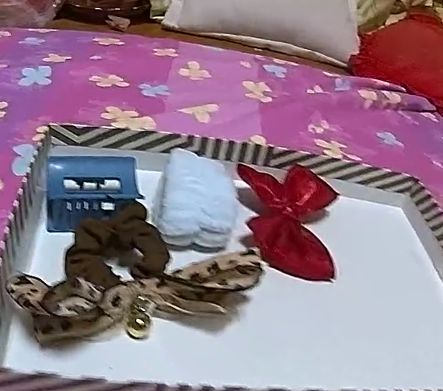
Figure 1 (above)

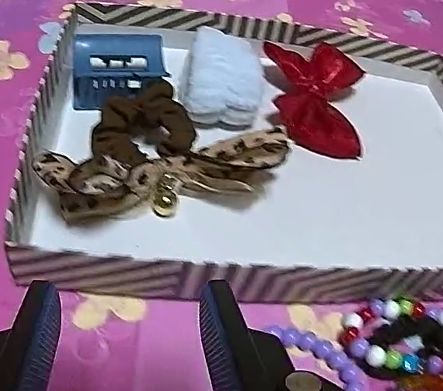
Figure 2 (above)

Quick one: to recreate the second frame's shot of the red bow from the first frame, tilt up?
No
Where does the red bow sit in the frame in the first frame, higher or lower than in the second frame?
Lower
